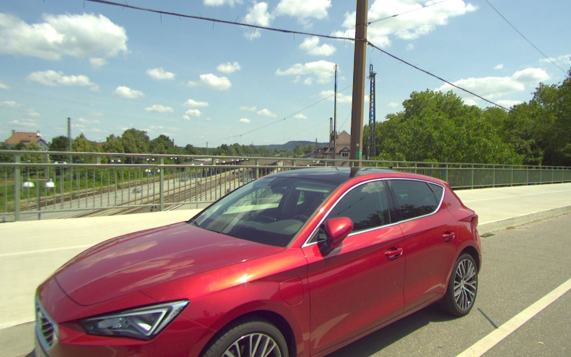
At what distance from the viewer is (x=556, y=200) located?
13.8 m

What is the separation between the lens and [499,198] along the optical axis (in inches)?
543

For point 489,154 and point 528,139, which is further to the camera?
point 528,139

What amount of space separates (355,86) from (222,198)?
10623 millimetres

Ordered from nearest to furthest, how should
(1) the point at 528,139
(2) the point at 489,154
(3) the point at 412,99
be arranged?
(2) the point at 489,154, (1) the point at 528,139, (3) the point at 412,99

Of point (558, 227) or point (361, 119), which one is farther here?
point (361, 119)

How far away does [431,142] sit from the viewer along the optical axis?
25.5 m

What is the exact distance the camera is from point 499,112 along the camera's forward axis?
253ft

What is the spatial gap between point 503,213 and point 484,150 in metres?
16.7

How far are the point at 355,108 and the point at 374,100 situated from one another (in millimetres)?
27903

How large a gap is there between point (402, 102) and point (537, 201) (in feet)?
212

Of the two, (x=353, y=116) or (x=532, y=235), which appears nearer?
(x=532, y=235)

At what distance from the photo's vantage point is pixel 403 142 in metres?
26.5

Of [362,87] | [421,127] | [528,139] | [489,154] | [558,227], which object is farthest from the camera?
[528,139]

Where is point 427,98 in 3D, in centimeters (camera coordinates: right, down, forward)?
(2612, -1414, 6776)

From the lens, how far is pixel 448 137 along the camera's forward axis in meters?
26.3

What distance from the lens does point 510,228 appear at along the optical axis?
911 cm

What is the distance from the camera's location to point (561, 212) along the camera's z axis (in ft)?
39.5

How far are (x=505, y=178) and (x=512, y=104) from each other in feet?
175

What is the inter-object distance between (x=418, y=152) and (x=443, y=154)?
65.5 inches

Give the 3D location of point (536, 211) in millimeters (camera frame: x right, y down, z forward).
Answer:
(7185, 899, 10652)

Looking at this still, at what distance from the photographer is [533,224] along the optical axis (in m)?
9.68

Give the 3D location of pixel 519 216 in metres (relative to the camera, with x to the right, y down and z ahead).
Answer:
(6.21, 0.96, 9.88)
